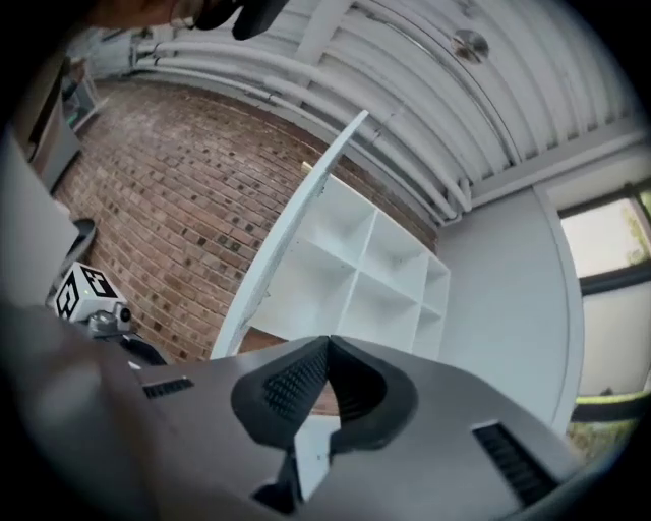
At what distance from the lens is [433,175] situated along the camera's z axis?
1.22 metres

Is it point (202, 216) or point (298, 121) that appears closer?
point (202, 216)

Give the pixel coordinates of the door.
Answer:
(296, 219)

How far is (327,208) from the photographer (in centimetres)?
79.6

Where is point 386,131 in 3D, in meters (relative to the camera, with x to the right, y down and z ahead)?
(0.407, -0.931, 0.875)

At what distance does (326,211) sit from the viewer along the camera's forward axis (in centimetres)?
82.0

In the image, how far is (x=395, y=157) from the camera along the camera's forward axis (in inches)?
36.61

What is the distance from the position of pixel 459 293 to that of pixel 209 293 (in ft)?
5.38

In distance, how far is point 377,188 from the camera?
1.19 metres

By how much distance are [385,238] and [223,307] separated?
0.92m

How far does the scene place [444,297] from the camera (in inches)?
32.93

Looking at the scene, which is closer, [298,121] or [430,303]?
[430,303]

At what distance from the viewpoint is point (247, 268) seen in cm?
70.0

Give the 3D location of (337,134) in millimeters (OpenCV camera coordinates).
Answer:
(58, -934, 947)

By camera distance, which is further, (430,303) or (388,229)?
(430,303)

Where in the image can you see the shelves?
(373,272)

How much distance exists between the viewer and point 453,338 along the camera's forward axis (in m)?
0.87

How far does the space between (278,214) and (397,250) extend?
739 mm

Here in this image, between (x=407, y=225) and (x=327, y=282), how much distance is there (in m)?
0.95
